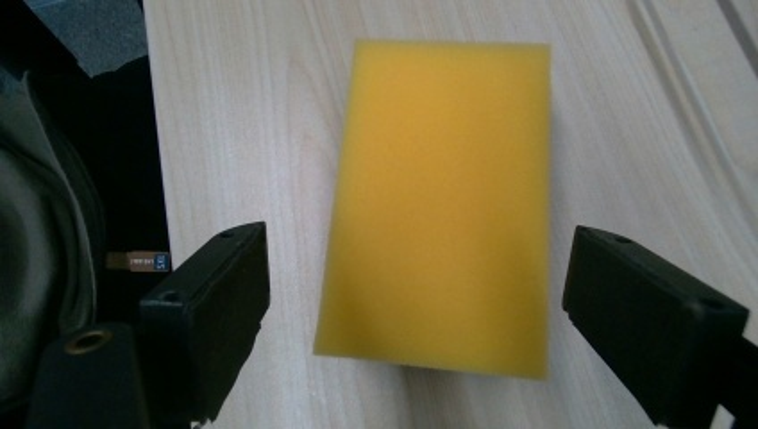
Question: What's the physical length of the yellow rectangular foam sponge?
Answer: 4.2in

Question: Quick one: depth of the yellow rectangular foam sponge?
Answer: 4.7in

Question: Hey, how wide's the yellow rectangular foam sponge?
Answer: 2.7in

